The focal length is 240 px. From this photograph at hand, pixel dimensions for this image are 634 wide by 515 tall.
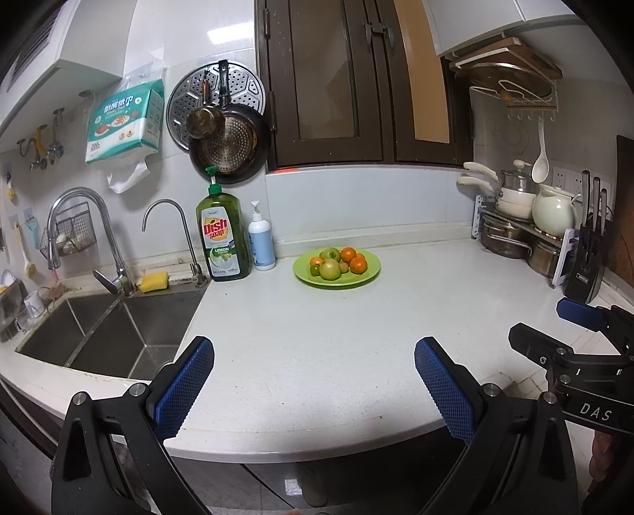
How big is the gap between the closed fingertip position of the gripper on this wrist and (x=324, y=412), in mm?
205

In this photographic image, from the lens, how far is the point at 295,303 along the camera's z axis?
508mm

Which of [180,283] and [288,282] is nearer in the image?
[288,282]

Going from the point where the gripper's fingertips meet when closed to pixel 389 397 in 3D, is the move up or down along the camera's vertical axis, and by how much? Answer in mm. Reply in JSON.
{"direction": "down", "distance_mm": 136}

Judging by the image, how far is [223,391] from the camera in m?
0.307

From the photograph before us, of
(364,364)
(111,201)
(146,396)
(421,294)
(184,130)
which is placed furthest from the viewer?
(111,201)

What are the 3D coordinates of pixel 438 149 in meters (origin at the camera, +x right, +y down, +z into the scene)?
(0.445, -0.427, 0.711)

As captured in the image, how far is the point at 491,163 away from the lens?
26.16 inches

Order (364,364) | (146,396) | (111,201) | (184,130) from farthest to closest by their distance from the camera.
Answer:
(111,201) → (184,130) → (364,364) → (146,396)

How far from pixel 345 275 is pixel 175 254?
1.771 feet

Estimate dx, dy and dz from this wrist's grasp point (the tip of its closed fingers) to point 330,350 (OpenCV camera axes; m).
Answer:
(0.027, 0.097, 0.246)

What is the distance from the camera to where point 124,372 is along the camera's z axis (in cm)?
52.6

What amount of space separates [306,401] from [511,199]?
0.800m

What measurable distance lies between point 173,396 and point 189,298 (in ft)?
2.094

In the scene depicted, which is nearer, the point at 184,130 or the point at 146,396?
the point at 146,396

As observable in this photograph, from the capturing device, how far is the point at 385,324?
1.387 feet

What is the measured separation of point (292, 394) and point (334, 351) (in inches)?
4.10

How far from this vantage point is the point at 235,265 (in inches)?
23.87

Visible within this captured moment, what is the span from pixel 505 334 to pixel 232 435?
0.476 meters

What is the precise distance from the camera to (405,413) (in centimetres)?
25.5

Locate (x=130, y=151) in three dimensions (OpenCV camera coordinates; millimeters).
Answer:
(-480, -310, 447)

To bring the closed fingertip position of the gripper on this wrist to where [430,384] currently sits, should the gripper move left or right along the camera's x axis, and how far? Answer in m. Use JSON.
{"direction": "right", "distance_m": 0.051}

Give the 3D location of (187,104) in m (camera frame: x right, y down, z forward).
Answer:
(-0.358, -0.465, 0.503)

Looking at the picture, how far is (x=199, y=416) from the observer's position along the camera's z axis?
26.1 centimetres

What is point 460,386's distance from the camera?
0.224 ft

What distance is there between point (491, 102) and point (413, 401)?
0.983 meters
